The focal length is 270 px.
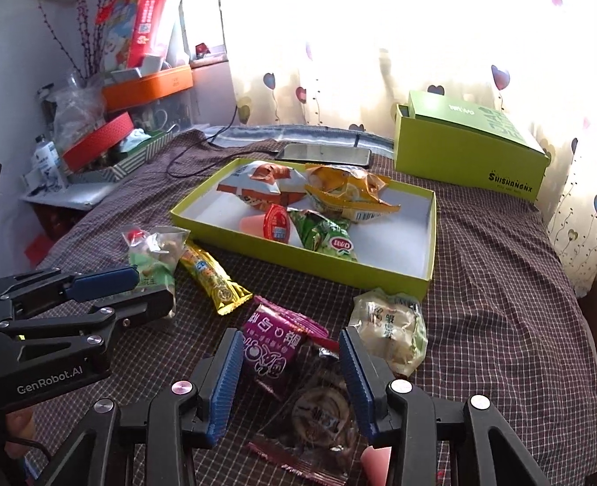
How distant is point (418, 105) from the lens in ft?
1.21

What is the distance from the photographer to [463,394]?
5.93 inches

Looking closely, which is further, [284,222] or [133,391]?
[284,222]

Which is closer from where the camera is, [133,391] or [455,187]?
[133,391]

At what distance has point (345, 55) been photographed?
52.2 centimetres

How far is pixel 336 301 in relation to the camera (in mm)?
226

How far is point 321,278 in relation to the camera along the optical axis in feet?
0.81

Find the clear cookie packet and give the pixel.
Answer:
(315, 423)

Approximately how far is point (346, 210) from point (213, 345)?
17.8cm

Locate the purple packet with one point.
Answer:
(276, 342)

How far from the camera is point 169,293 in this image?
0.495 feet

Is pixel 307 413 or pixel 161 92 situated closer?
pixel 307 413

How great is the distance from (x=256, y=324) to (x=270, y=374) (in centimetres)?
3.5

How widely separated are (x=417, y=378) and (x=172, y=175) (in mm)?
460

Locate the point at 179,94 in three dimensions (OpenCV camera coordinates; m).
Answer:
(-0.355, -0.461, 0.690)

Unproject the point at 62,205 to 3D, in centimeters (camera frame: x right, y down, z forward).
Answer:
(-59.6, -11.1, 49.7)

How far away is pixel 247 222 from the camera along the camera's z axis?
267 mm

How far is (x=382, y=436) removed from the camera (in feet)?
0.19

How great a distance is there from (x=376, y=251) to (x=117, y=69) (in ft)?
2.67
